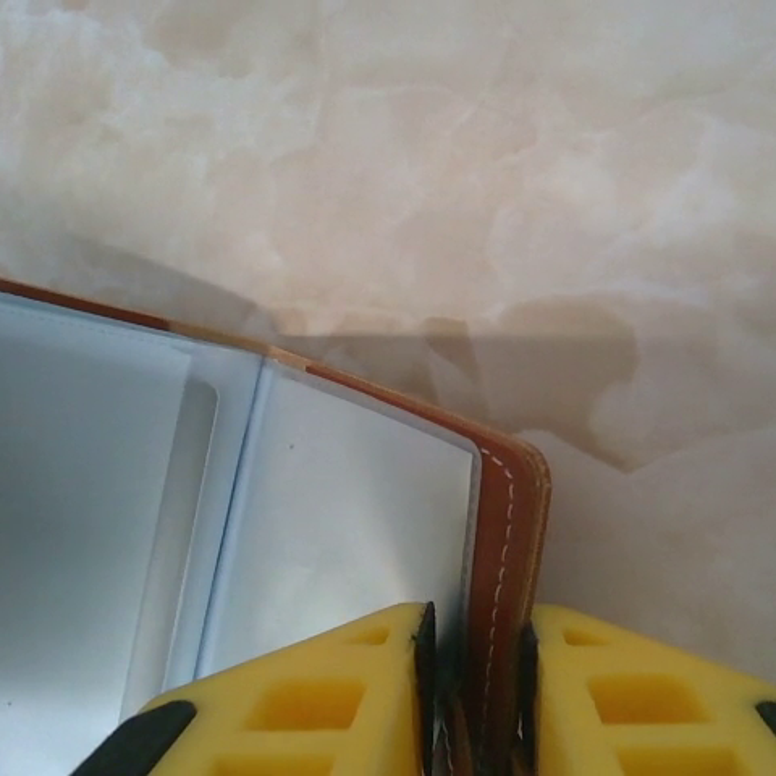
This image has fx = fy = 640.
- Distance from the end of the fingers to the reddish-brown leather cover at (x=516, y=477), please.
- 2.4 cm
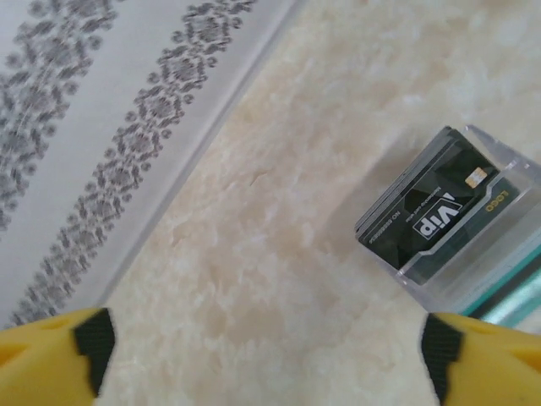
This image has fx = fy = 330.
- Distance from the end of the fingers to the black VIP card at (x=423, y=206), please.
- 15.6 cm
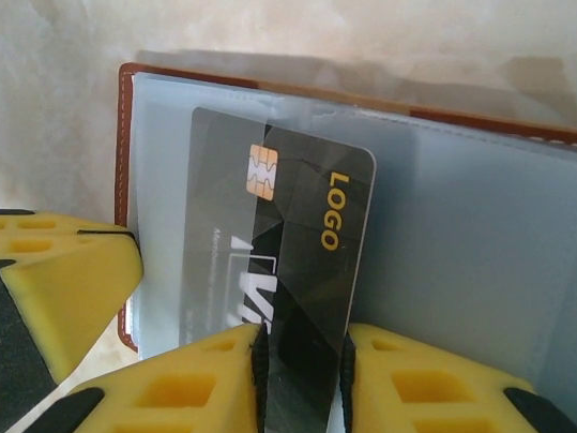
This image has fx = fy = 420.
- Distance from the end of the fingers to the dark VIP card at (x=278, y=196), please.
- 3.3 cm
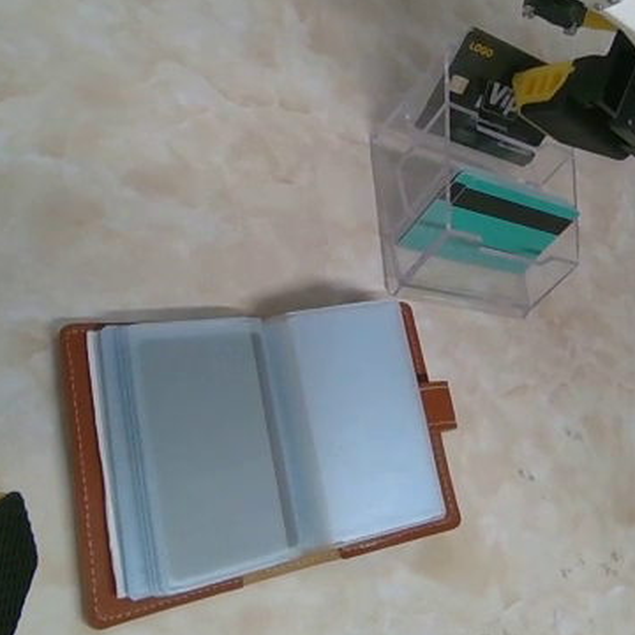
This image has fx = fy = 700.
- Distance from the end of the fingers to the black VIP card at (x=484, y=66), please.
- 30.8 cm
